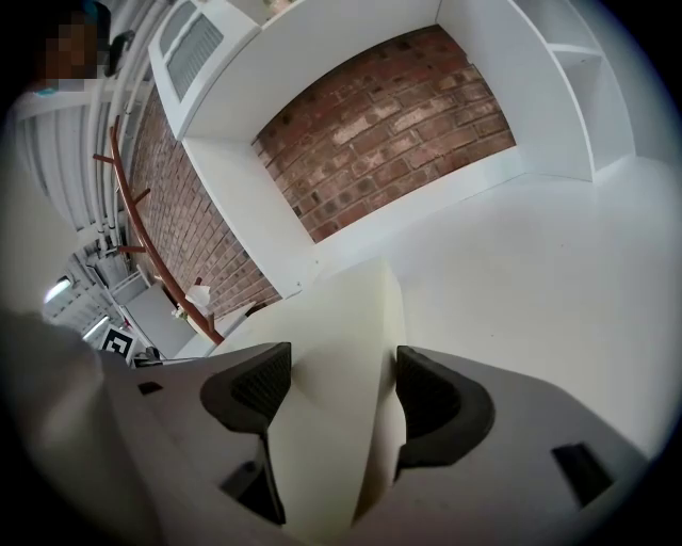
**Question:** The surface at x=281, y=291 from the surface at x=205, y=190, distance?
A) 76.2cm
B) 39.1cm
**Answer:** A

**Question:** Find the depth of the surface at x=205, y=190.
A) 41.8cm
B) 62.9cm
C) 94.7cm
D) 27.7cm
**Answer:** B

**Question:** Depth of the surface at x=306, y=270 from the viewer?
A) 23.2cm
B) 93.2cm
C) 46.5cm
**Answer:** C

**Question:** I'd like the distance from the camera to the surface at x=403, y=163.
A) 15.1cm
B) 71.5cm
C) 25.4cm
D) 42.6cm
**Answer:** D

